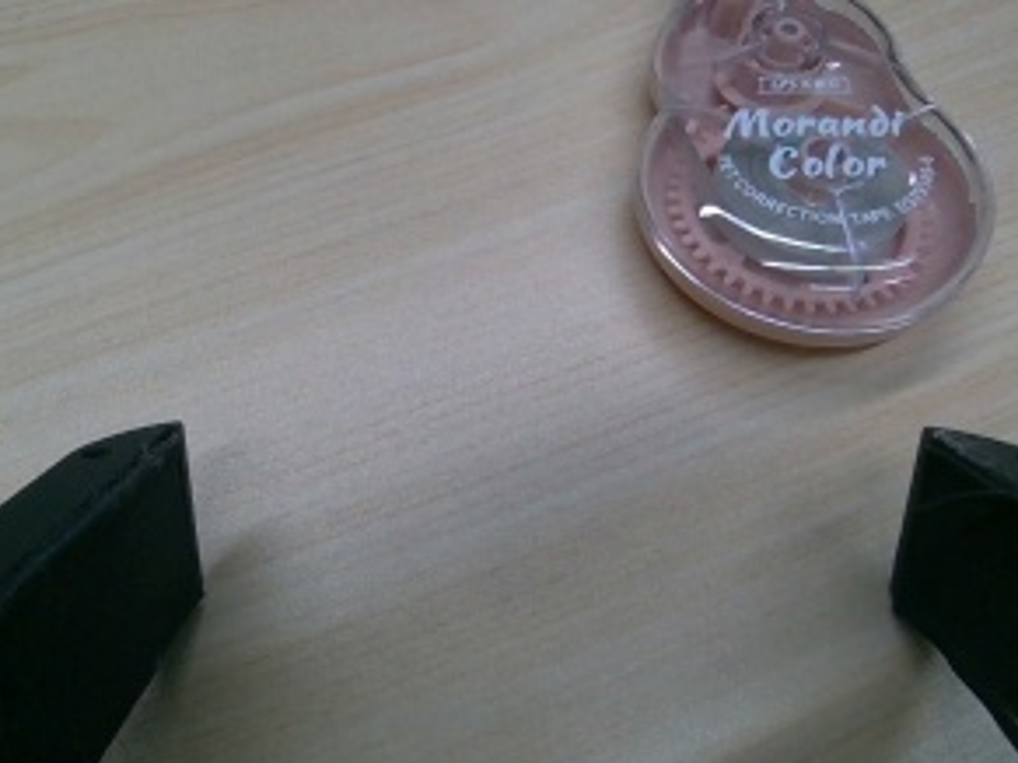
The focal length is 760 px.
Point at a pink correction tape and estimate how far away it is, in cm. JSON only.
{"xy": [816, 208], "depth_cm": 10.9}
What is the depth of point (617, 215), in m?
0.13
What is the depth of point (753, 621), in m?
0.10
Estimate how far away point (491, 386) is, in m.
0.11
